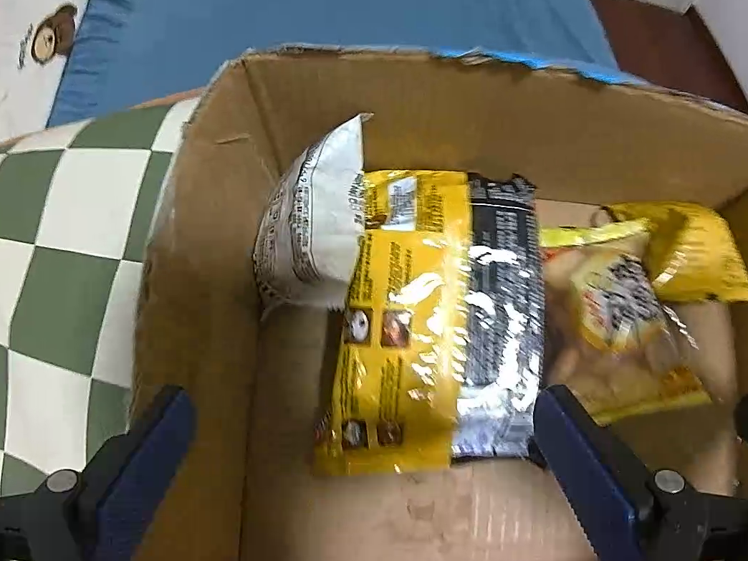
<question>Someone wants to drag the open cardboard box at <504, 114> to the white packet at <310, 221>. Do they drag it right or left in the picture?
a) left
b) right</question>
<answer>a</answer>
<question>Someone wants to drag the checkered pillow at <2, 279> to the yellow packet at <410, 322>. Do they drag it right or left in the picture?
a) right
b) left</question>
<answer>a</answer>
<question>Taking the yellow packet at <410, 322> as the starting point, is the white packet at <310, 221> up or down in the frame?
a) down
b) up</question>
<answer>b</answer>
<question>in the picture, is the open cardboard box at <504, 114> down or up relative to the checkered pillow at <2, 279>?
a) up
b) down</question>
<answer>a</answer>
